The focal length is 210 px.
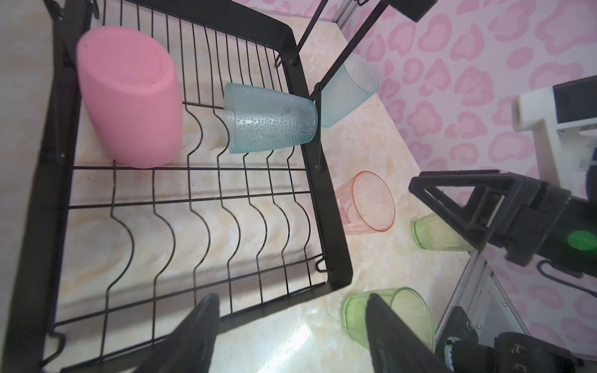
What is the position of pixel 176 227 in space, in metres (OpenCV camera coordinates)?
(-0.131, 0.044, 0.239)

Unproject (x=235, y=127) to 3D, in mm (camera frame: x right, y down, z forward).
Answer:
(-60, -61, 231)

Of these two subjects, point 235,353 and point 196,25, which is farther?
point 196,25

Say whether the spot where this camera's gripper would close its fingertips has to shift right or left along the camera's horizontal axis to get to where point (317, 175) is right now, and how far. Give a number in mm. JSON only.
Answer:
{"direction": "right", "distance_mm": 41}

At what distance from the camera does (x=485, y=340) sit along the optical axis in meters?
0.448

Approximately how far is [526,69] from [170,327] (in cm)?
72.5

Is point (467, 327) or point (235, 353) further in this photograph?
point (467, 327)

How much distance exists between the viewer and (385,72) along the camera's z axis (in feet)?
2.007

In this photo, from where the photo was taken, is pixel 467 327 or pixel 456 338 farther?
pixel 467 327

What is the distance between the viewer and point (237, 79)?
354mm

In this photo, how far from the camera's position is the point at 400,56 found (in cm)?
57.0

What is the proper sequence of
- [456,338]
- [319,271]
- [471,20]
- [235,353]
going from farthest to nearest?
[471,20] → [456,338] → [319,271] → [235,353]

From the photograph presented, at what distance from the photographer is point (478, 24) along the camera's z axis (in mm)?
448

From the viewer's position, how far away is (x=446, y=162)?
0.568 meters

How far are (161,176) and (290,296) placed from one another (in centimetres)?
21.7

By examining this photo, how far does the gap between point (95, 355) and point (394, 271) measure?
0.422 metres

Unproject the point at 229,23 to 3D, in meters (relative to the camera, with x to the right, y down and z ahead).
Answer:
(-0.098, -0.248, 0.339)

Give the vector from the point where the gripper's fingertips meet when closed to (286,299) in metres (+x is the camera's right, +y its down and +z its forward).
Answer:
(-0.004, 0.089, 0.182)

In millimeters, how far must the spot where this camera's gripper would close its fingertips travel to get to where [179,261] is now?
187

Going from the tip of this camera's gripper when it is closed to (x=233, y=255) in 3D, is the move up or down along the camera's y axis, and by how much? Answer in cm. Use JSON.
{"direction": "down", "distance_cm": 2.9}

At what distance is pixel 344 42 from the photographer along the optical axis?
1.952ft

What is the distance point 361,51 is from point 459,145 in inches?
14.79

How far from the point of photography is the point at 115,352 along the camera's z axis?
0.618 feet

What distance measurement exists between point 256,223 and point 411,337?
0.777ft

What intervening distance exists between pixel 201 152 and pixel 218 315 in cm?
22.9

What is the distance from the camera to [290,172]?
1.105 feet

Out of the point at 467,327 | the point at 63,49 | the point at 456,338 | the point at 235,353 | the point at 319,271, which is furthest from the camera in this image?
the point at 467,327
